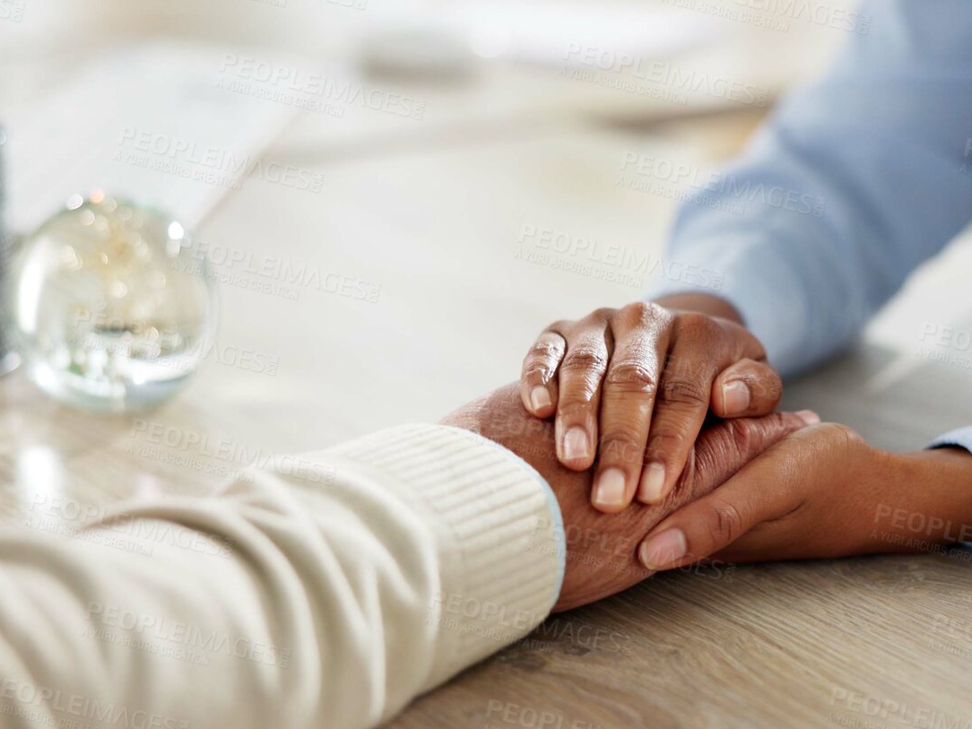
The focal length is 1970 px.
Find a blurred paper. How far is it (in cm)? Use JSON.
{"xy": [565, 21], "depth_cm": 169.1}
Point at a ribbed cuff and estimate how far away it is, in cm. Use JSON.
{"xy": [474, 533], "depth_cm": 69.2}
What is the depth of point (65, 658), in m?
0.60
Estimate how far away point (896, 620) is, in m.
0.73
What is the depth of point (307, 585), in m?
0.65
